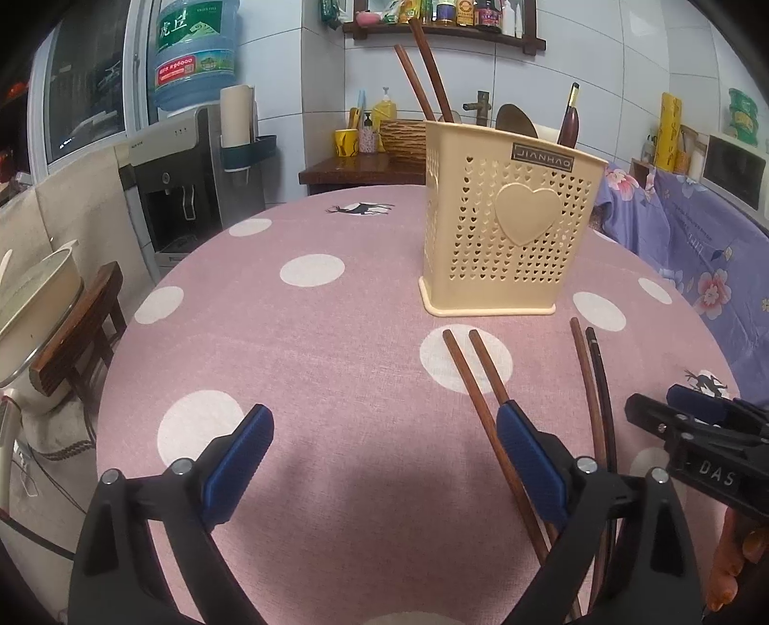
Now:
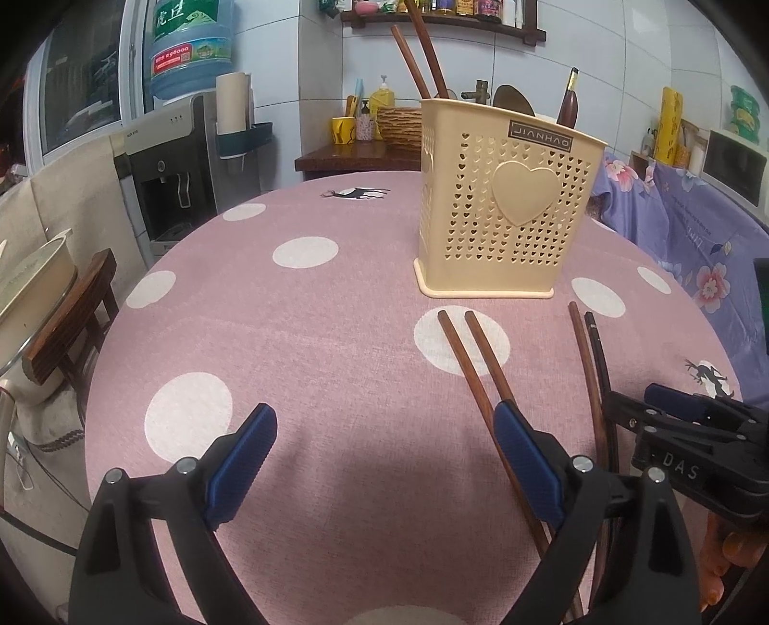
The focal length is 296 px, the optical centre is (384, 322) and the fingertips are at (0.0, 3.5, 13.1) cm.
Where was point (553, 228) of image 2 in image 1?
[555, 246]
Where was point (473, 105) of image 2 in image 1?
[477, 127]
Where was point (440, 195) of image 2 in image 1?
[445, 217]
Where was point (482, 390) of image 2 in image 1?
[485, 407]
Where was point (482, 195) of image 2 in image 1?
[485, 217]
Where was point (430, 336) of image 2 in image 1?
[435, 355]
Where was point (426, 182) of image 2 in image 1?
[430, 199]
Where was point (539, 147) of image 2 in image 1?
[541, 169]
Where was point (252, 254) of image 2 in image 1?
[258, 270]
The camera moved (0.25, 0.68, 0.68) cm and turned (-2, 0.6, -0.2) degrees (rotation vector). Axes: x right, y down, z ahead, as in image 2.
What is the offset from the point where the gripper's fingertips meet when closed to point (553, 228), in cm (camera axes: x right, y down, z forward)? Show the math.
Same point in image 1: (555, 246)
Lens distortion: too large to triangulate
Depth ≈ 20.0 cm
Right of the camera ≈ 13.5 cm
Down from the camera ≈ -7.6 cm
Offset = (right, down, depth) - fingertips = (13.5, -7.6, 20.0) - (0.0, 3.5, 13.1) = (13.5, -11.1, 6.9) cm
Between the fingers? no
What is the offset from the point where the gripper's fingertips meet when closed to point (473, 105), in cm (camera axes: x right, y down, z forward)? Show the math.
Same point in image 1: (477, 127)
Lens distortion: too large to triangulate
Depth ≈ 13.6 cm
Right of the camera ≈ 5.3 cm
Down from the camera ≈ -13.1 cm
Offset = (right, down, depth) - fingertips = (5.3, -13.1, 13.6) - (0.0, 3.5, 13.1) = (5.3, -16.6, 0.5) cm
Between the fingers? no
